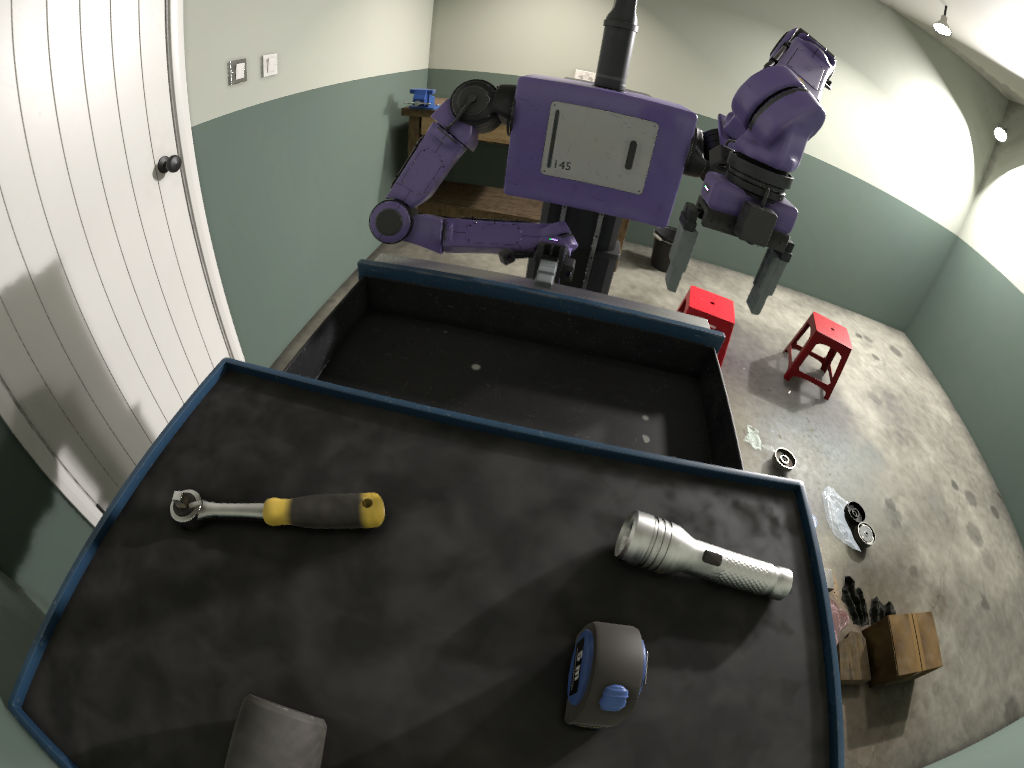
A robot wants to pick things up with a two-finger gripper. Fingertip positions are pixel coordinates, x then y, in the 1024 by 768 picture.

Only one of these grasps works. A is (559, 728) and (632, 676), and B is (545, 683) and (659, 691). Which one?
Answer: B

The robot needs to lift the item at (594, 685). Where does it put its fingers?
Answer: [[559, 669], [649, 679]]

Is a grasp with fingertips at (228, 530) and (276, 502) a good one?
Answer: No

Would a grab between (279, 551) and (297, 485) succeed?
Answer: Yes

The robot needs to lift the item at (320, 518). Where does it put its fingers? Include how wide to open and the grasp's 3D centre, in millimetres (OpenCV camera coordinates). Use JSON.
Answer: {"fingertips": [[268, 539], [276, 495]], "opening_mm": 43, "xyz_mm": [-202, 112, 327]}

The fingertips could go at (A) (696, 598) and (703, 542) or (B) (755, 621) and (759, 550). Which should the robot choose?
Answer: A

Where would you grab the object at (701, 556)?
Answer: [[698, 607], [705, 534]]

